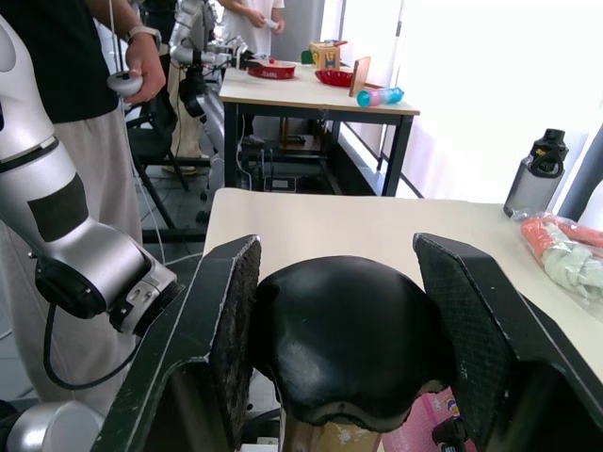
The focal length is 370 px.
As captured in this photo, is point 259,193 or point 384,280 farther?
point 259,193

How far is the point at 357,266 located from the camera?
0.287 feet

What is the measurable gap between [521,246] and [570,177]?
0.342 m

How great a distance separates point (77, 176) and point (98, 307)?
0.382ft

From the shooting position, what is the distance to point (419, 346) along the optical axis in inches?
2.84

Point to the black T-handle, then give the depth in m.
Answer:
(343, 330), 0.071 m

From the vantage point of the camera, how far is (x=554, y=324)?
6.1 centimetres

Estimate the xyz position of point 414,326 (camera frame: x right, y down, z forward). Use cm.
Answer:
(2.2, 2.1, 7.4)

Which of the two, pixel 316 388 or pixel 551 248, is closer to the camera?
pixel 316 388

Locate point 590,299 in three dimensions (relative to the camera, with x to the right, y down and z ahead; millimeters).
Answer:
(441, 117, 559)

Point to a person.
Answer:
[85, 112]

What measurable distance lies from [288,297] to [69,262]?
295mm

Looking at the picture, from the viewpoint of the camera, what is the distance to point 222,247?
0.284ft

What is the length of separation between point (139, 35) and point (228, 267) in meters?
0.856

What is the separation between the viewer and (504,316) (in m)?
0.061

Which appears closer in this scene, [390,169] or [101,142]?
[101,142]

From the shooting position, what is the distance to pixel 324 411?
65 mm

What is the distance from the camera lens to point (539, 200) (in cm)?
76.3

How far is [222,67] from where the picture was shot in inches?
67.55
